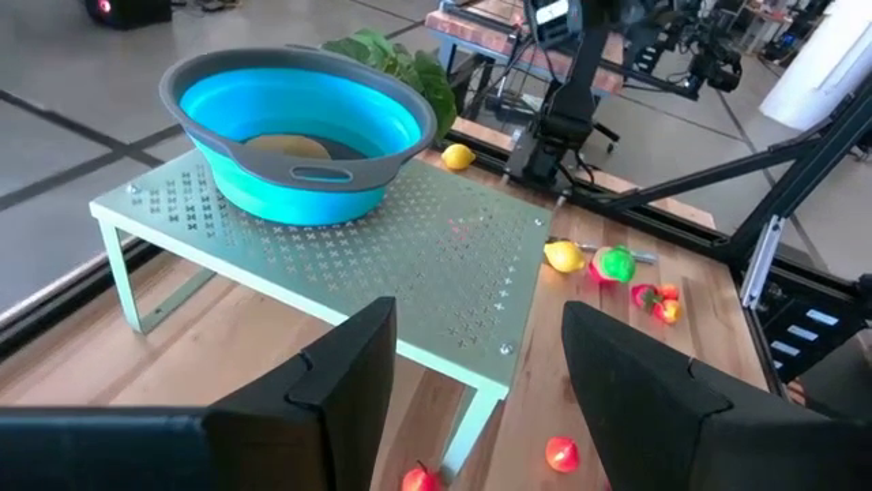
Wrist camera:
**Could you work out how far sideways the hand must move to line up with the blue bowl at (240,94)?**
18cm to the left

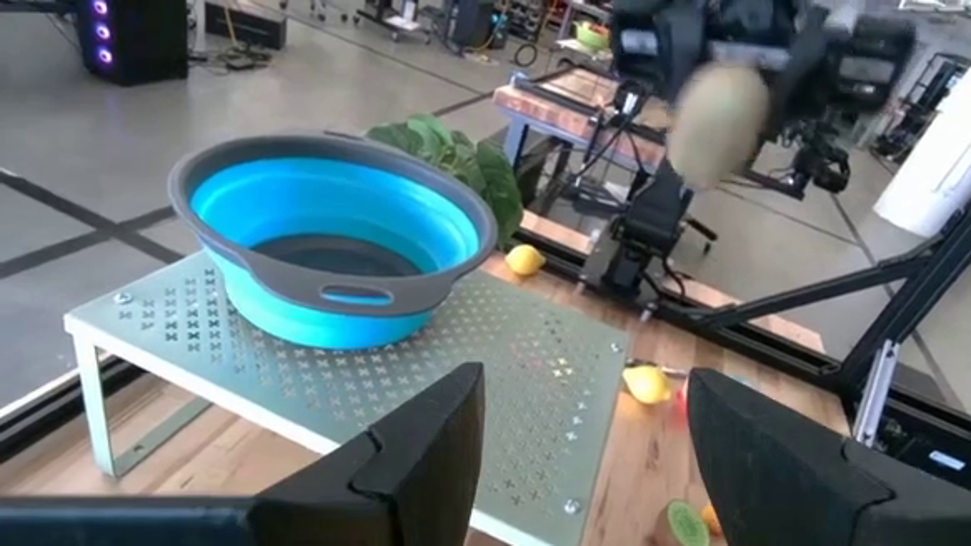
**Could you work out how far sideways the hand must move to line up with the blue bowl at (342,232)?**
17cm to the left

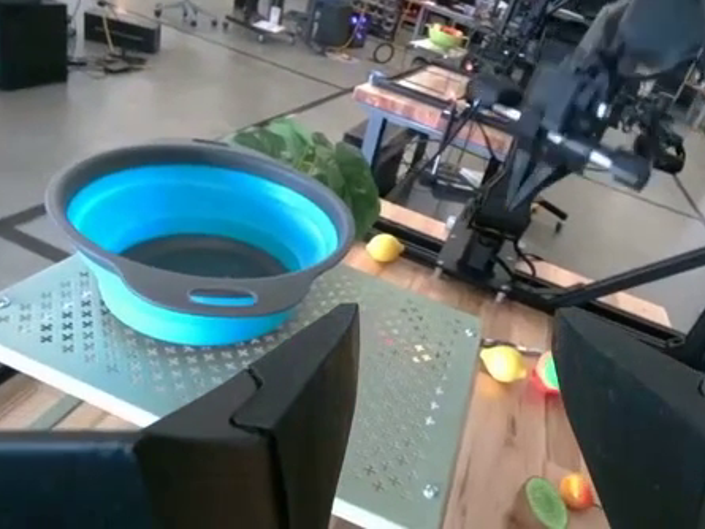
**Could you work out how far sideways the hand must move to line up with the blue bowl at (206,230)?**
18cm to the left

